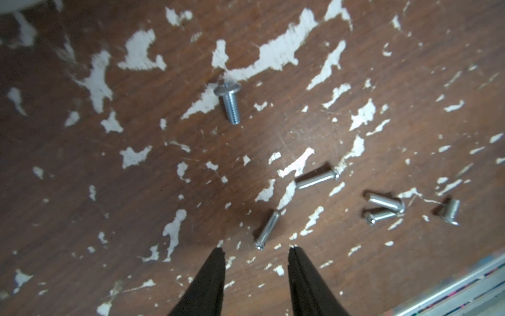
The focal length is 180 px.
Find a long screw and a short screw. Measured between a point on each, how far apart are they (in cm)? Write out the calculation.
Long screw: pixel (330, 174), depth ≈ 9.4 cm
Short screw: pixel (260, 241), depth ≈ 10.2 cm
Difference across the image ≈ 5.2 cm
Depth difference = 10.2 - 9.4 = 0.8 cm
Straight-line distance = sqrt(difference across the image^2 + depth difference^2) = sqrt(5.2^2 + 0.8^2) = 5.3 cm
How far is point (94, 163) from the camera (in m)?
0.079
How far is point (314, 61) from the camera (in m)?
0.079
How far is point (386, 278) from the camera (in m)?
0.141
